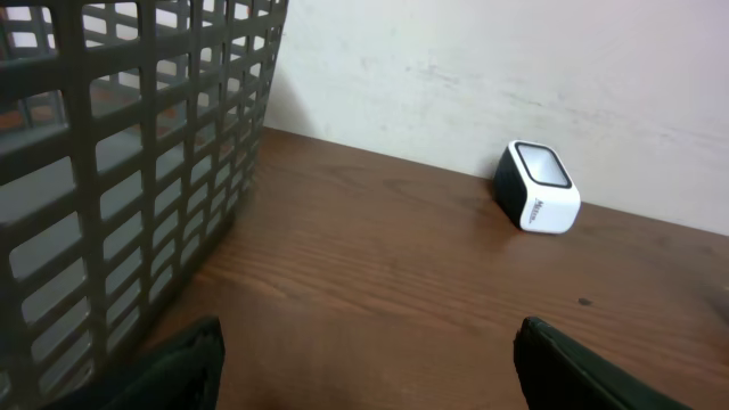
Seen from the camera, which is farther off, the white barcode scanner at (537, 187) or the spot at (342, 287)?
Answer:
the white barcode scanner at (537, 187)
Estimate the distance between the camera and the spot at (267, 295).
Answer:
about 31.8 cm
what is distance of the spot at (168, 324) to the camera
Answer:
about 27.3 cm
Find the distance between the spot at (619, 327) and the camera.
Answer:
about 38.8 cm
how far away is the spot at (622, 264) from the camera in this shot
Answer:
about 49.7 cm
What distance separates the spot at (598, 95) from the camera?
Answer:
about 55.5 cm
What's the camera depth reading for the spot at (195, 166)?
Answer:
about 23.8 cm
